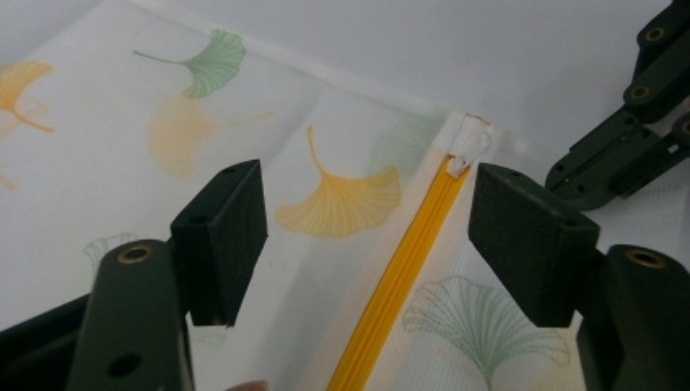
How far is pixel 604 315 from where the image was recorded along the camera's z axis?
65 millimetres

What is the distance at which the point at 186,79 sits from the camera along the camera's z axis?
19.0cm

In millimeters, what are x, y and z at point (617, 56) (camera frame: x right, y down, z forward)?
(160, -81, 204)

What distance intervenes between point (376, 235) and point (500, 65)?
129mm

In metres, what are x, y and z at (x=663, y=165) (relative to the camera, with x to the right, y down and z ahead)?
(0.111, -0.010, 0.122)

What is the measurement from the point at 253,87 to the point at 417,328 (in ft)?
0.467

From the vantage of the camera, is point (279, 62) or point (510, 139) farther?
point (279, 62)

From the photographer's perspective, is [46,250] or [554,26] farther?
[554,26]

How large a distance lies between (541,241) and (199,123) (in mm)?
157

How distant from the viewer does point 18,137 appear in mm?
171

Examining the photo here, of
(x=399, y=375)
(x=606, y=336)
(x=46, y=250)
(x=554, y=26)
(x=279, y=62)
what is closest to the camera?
(x=606, y=336)

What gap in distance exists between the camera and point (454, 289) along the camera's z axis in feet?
0.431

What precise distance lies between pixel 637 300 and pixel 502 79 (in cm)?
16.1

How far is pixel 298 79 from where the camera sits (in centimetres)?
19.0

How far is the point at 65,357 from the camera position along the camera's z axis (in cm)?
6.1

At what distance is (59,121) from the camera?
0.576 feet

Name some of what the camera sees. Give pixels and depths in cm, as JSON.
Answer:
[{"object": "zipper", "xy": [399, 276], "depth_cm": 13.4}]

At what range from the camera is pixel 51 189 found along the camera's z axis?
6.11 inches
